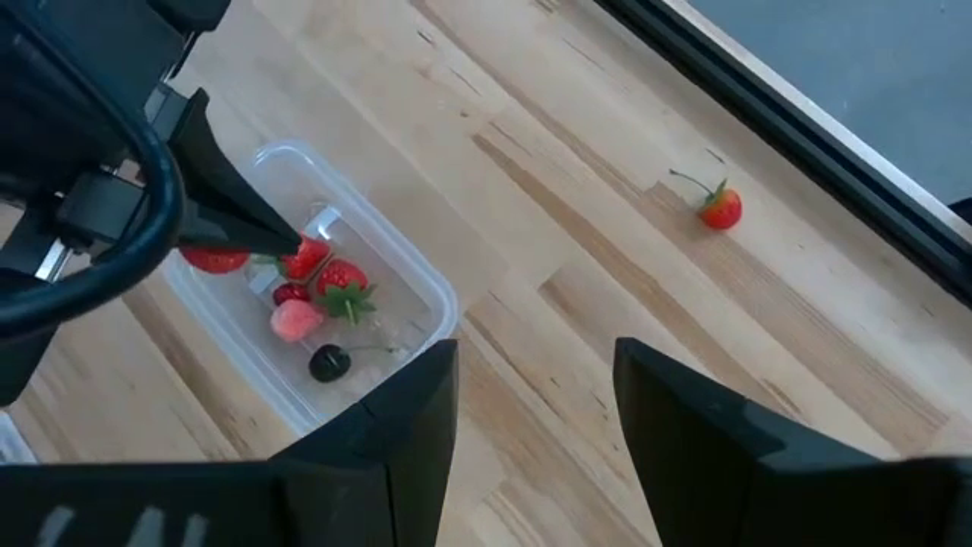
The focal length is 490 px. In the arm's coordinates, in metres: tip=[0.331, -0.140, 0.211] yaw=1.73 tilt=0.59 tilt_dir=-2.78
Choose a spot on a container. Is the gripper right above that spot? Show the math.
Container: pixel (298, 183)
Going straight down, the gripper lands at: (554, 374)
Offset right in the picture ≈ -0.185 m
Offset up in the picture ≈ 0.138 m
Picture right, in the arm's axes = (cos(yaw), sin(yaw)) = (cos(1.73), sin(1.73)) = (-0.159, 0.987)
Picture up, in the arm's axes = (-sin(yaw), cos(yaw)) = (-0.987, -0.159)
Move = offset right × picture right + offset up × picture up = -0.185 × (-0.159, 0.987) + 0.138 × (-0.987, -0.159) = (-0.107, -0.205) m
New position = tip + move = (0.331, -0.140) + (-0.107, -0.205) = (0.224, -0.345) m
Length of the move = √((-0.107)² + (-0.205)²) = 0.231 m
Lined up (within 0.02 m)? 0.231 ≥ 0.02, so no
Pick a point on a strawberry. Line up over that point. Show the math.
Strawberry: pixel (342, 286)
Going straight down, the gripper lands at: (554, 374)
Offset right in the picture ≈ -0.136 m
Offset up in the picture ≈ 0.055 m
Picture right, in the arm's axes = (cos(yaw), sin(yaw)) = (cos(1.73), sin(1.73)) = (-0.159, 0.987)
Picture up, in the arm's axes = (-sin(yaw), cos(yaw)) = (-0.987, -0.159)
Move = offset right × picture right + offset up × picture up = -0.136 × (-0.159, 0.987) + 0.055 × (-0.987, -0.159) = (-0.033, -0.143) m
New position = tip + move = (0.331, -0.140) + (-0.033, -0.143) = (0.298, -0.283) m
Length of the move = √((-0.033)² + (-0.143)²) = 0.147 m
Lined up before the move (within 0.02 m)? 0.147 ≥ 0.02, so no
